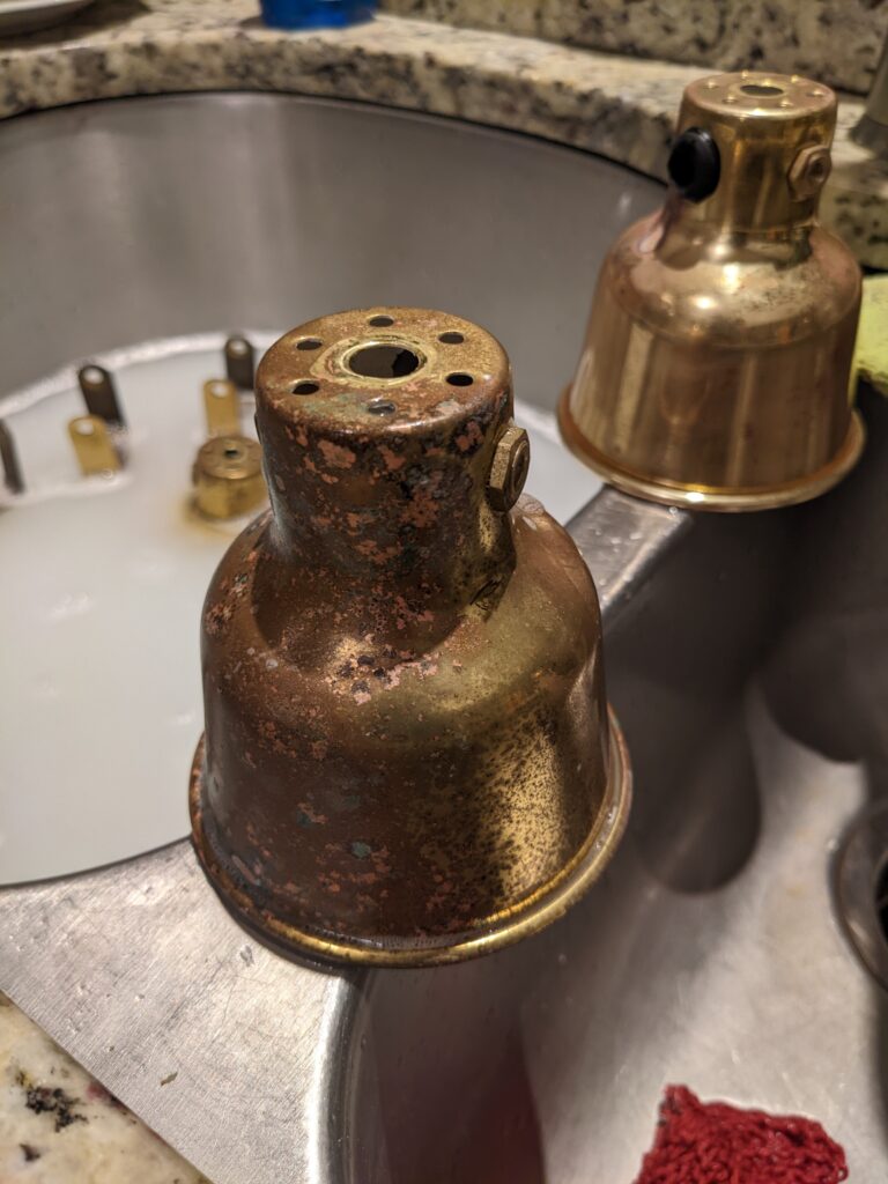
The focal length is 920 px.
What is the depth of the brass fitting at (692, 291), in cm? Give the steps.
Opposite edges: (709, 75), (709, 510)
True span ≈ 11.9 cm
Span in pixels = 510 − 75 = 435 px
Distance from the camera = focal length × true span / span in pixels = 920 × 11.9 / 435 = 25.2 cm
